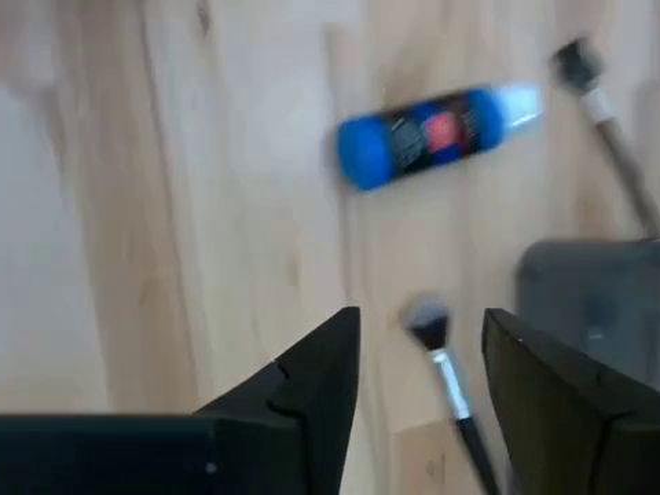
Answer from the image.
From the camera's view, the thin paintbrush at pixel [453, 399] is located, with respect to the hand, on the right.
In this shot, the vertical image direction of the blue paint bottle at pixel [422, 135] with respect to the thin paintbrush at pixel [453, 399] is up.
